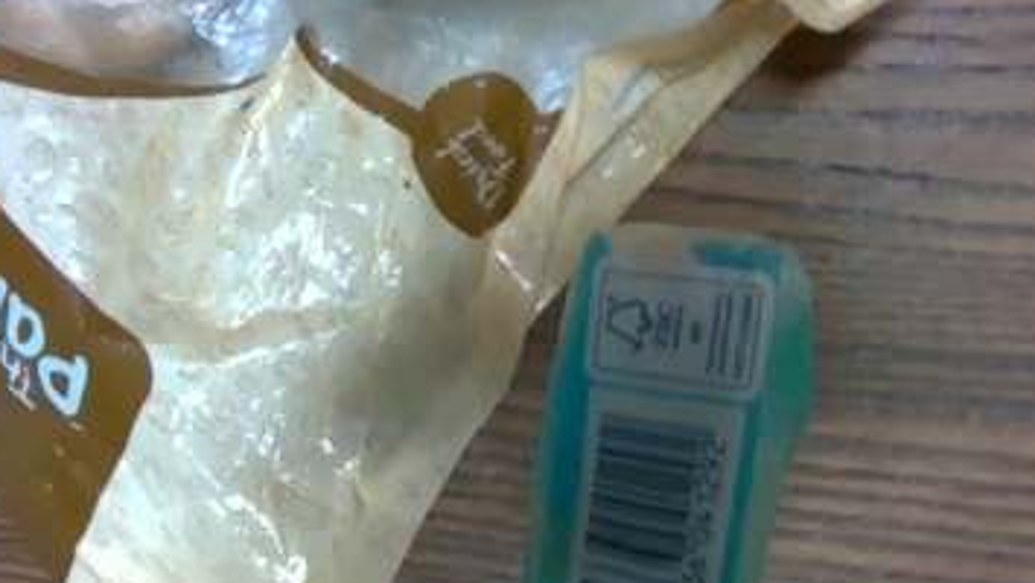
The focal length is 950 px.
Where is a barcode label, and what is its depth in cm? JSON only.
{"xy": [657, 444], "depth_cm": 9.9}
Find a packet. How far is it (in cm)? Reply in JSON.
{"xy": [190, 275], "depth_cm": 12.9}
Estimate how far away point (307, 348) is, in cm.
12.9
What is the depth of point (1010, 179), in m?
0.137
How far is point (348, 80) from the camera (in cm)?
12.9
